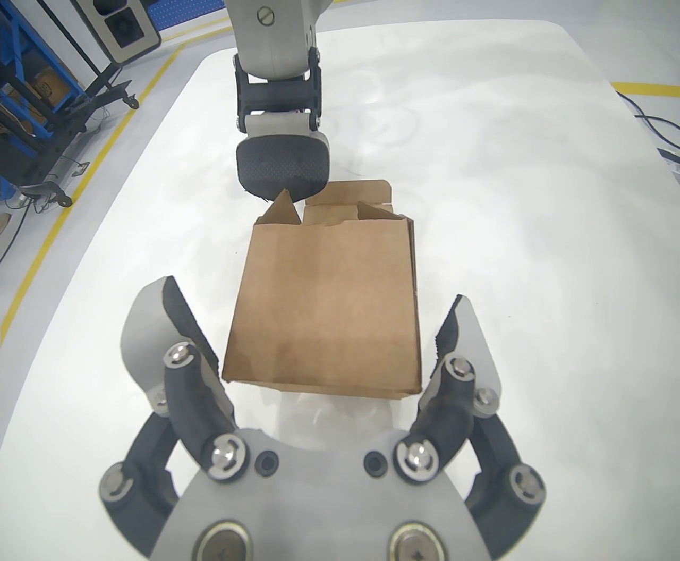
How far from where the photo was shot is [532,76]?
0.279m

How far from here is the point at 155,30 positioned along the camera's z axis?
14.2 centimetres

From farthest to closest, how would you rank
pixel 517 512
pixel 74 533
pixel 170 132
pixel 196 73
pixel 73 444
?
pixel 196 73 > pixel 170 132 > pixel 73 444 > pixel 74 533 > pixel 517 512

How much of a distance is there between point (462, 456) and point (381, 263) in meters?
0.123

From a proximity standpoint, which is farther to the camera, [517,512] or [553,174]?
[553,174]

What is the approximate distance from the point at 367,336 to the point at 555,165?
0.861ft

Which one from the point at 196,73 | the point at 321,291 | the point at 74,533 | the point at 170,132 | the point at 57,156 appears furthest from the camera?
the point at 57,156

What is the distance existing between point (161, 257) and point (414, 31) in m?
0.484

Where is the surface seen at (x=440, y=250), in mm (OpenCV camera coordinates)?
(93, -28, 202)

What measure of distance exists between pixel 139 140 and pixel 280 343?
2.168 meters

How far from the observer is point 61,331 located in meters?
0.232

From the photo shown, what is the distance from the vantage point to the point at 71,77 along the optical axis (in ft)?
6.333

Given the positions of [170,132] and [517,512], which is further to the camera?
[170,132]

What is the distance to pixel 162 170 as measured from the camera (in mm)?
312

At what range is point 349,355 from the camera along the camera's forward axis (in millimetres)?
100

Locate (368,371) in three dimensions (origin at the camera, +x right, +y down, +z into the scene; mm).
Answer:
(18, 34, 100)

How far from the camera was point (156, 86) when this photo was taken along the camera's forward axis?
6.443 ft

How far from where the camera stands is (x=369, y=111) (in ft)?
0.955

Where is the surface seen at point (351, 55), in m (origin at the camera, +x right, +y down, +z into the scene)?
(0.039, -0.333, 0.352)

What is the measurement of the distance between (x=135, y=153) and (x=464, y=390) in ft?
6.941

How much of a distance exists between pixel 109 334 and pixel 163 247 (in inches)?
3.72

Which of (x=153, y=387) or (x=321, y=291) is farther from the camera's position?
(x=321, y=291)

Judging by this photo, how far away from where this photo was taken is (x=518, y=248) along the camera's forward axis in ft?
0.630
